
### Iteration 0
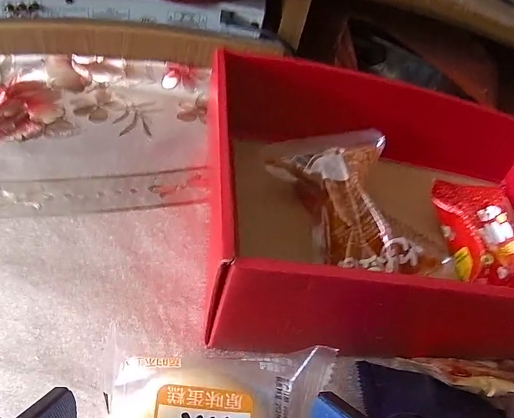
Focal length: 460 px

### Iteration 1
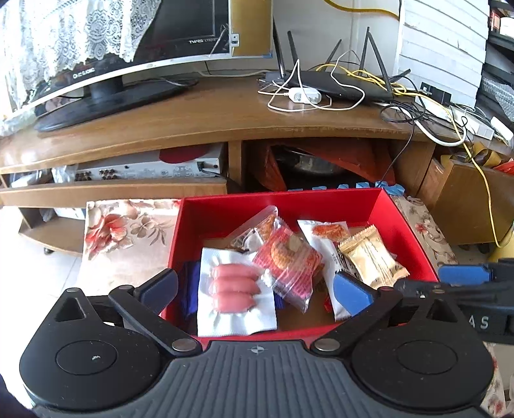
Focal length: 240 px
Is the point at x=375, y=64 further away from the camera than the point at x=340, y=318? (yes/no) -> yes
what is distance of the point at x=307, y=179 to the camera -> 47.1 centimeters
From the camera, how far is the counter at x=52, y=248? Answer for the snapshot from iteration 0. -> 23.2 centimeters
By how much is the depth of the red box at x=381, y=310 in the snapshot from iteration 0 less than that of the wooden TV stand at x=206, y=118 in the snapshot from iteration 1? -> 16.1 centimeters
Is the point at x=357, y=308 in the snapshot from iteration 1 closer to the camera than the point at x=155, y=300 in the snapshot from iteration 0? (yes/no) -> yes
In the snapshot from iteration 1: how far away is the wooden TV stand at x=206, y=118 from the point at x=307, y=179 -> 23.0 centimeters
